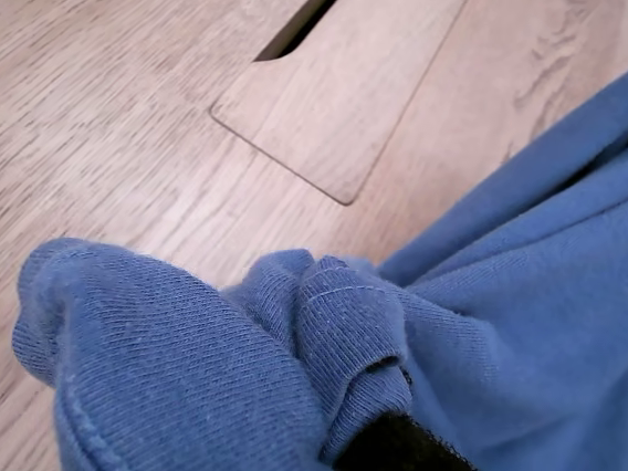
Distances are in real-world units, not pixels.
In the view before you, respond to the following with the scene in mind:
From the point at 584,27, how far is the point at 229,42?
0.309 meters

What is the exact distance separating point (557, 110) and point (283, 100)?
0.201 m

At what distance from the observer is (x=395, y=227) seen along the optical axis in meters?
0.201

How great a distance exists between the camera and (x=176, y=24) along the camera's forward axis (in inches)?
8.00

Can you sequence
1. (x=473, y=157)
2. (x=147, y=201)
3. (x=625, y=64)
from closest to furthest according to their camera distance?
(x=147, y=201)
(x=473, y=157)
(x=625, y=64)

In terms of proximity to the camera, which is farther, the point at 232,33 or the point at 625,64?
the point at 625,64

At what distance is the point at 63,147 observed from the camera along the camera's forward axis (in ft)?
0.539

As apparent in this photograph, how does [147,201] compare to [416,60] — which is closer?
[147,201]

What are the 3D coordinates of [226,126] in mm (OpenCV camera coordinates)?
(-45, -55, 192)

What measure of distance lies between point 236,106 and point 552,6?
30.1 centimetres

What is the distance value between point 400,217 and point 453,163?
5.5 centimetres

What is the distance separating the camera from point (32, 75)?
170mm

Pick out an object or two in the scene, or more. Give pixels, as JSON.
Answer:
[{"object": "T-shirt", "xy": [181, 377]}]

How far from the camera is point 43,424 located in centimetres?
13.4

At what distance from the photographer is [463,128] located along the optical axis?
9.42 inches

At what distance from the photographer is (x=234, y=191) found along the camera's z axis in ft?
0.594

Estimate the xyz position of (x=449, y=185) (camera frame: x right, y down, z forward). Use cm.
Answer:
(7.8, -2.9, 22.1)

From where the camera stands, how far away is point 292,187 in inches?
7.51
